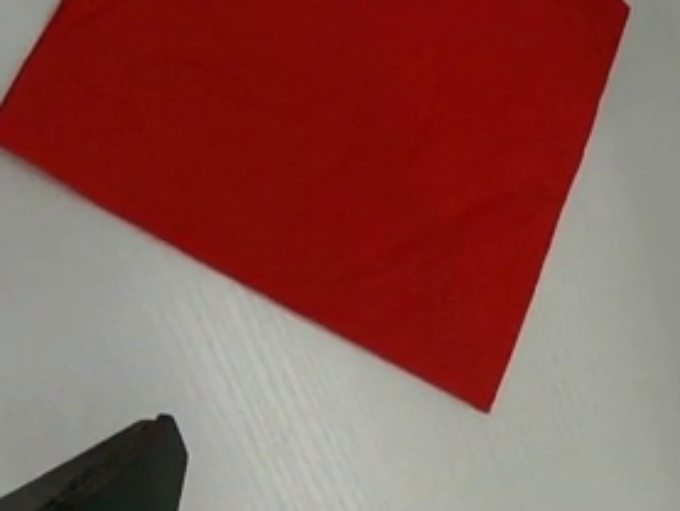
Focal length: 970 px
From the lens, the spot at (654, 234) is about 424 millimeters away.
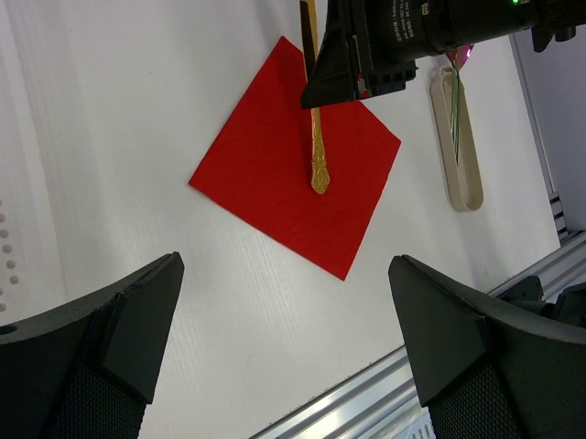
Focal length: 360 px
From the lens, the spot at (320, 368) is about 386 millimeters away.
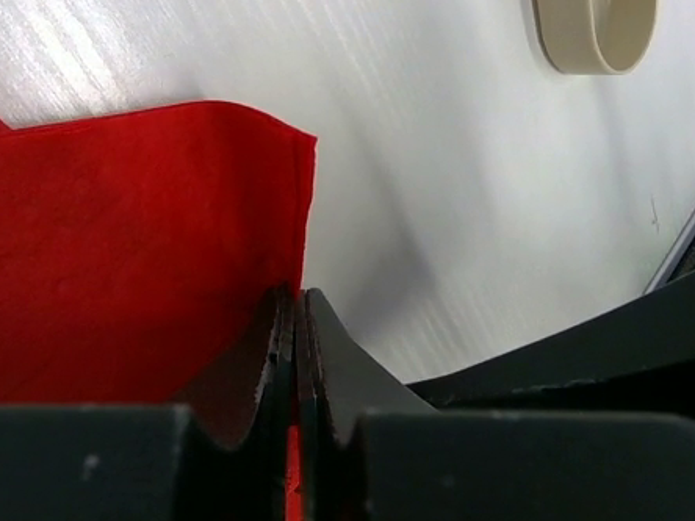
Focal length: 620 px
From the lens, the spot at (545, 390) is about 139 millimeters away.
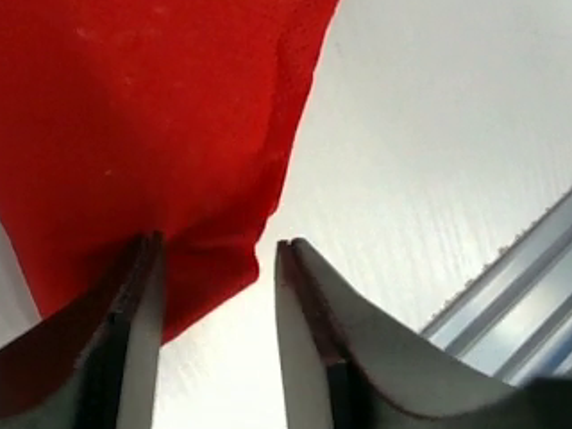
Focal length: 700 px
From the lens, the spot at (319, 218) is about 195 millimeters away.
